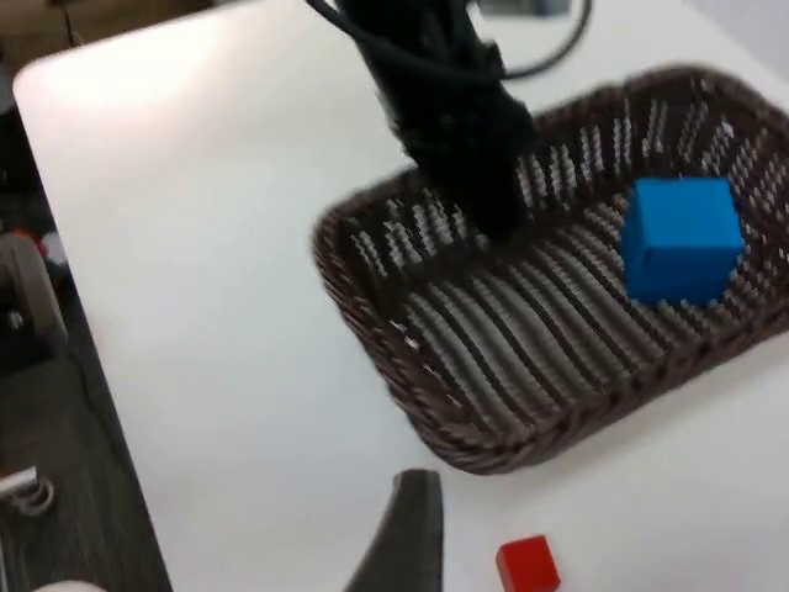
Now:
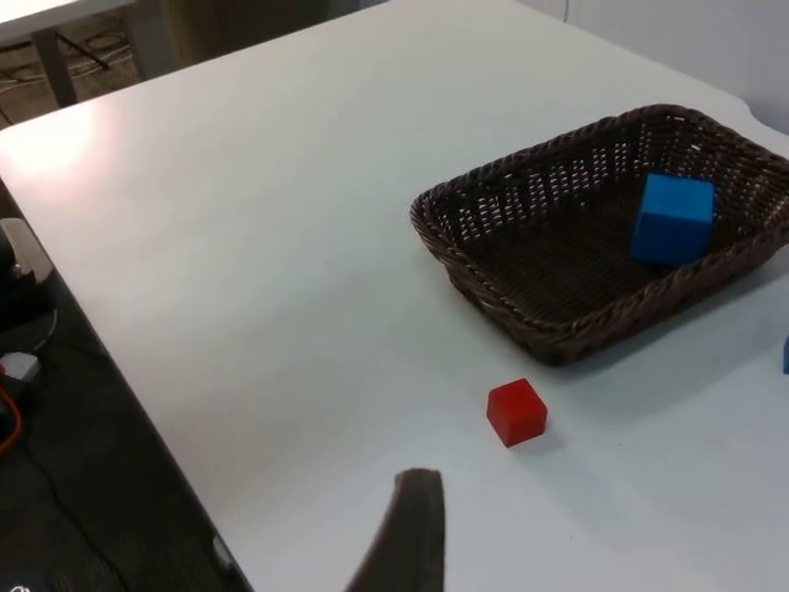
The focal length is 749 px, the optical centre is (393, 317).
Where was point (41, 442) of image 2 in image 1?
[77, 335]
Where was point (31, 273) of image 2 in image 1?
[30, 321]
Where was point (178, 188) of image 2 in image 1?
[213, 183]
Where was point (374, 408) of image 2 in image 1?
[375, 524]
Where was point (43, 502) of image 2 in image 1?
[73, 398]
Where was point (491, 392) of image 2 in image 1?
[502, 549]
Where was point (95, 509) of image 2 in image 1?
hidden
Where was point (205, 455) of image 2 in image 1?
[189, 551]
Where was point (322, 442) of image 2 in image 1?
[313, 558]
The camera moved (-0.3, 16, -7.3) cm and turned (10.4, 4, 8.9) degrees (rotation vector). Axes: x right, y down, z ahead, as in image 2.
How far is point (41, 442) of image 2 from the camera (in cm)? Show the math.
Match in image 1: (77, 335)
Lens distortion: small
With the camera's turn undone = (77, 335) rotated by (-10.4, -4, -8.9) degrees = (22, 532)
Shift in y = 532 - 442 = 90 px
Pixels from centre = 532 - 317 = 215 px
Depth = (focal length * move down - pixels from centre * move ahead) / shift = (749 * 16 - 215 * (-7.3)) / 90 = (11984 - (-1569.5)) / 90 = 13553.5 / 90 = 150.6 cm
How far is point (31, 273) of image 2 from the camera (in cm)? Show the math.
Match in image 1: (30, 321)
Lens distortion: small
With the camera's turn undone = (30, 321) rotated by (-10.4, -4, -8.9) degrees = (-31, 526)
Shift in y = 526 - 273 = 253 px
Pixels from centre = 526 - 317 = 209 px
Depth = (focal length * move down - pixels from centre * move ahead) / shift = (749 * 16 - 209 * (-7.3)) / 253 = (11984 - (-1525.7)) / 253 = 13509.7 / 253 = 53.4 cm
